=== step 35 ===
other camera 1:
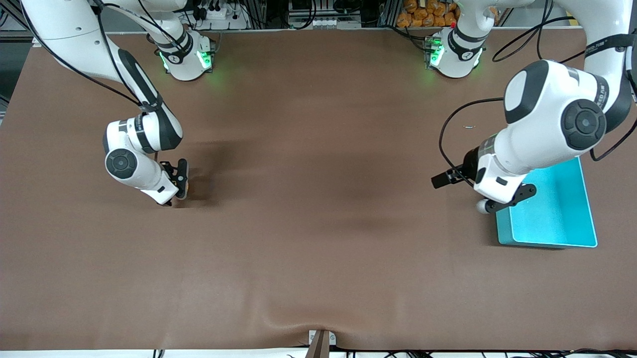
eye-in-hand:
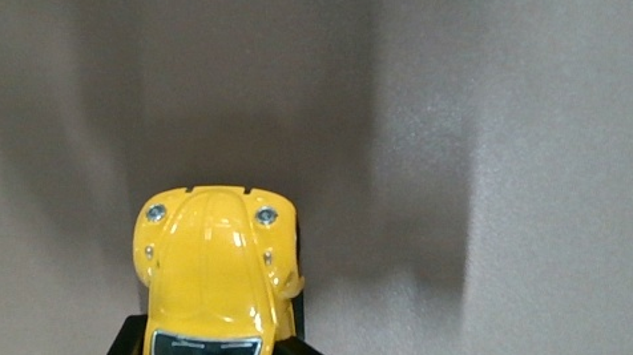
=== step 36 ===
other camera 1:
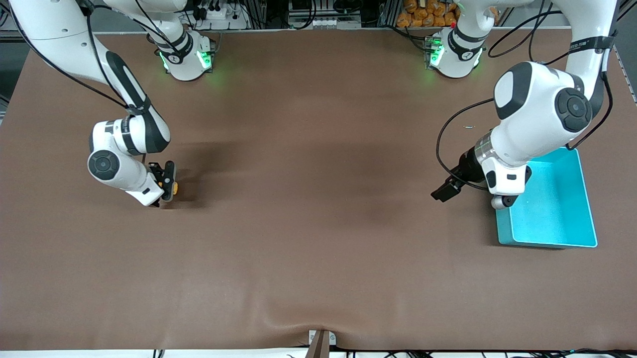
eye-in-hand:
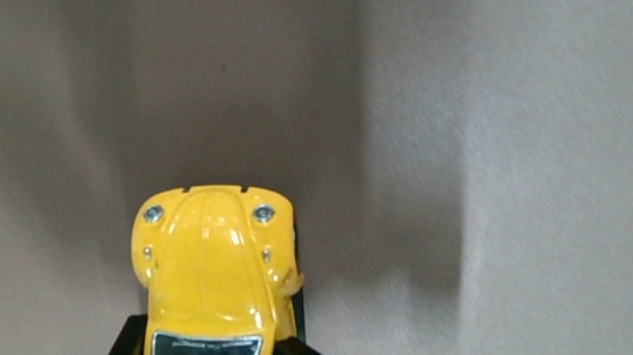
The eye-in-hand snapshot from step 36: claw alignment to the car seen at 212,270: Left: 0 cm, then up: 3 cm
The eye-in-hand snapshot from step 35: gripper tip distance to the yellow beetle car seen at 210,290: 4 cm
